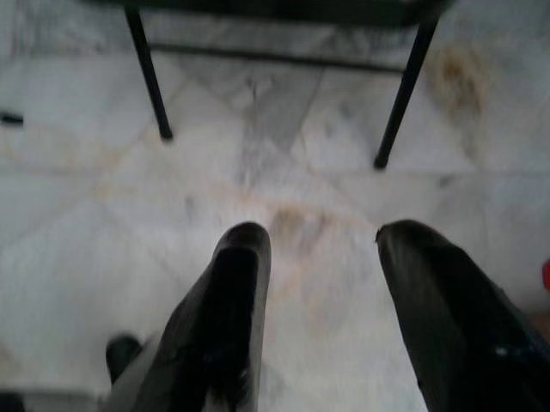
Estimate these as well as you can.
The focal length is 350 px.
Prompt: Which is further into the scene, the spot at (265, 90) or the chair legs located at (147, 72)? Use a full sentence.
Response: Between the spot at (265, 90) and the chair legs located at (147, 72), the more distant from the lens is the spot at (265, 90).

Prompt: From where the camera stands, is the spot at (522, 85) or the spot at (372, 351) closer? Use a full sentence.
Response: Between the spot at (522, 85) and the spot at (372, 351), the one that comes first in depth is the spot at (372, 351).

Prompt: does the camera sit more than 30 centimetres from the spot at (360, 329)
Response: yes

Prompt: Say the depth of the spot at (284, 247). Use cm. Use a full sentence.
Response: In camera coordinates, the spot at (284, 247) has a depth of 66.2 centimetres.

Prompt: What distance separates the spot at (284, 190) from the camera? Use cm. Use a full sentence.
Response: From the viewpoint of this photo, the spot at (284, 190) is 67.3 centimetres away.

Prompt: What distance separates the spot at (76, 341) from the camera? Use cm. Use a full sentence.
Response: The distance from the camera to the spot at (76, 341) is 67.4 centimetres.

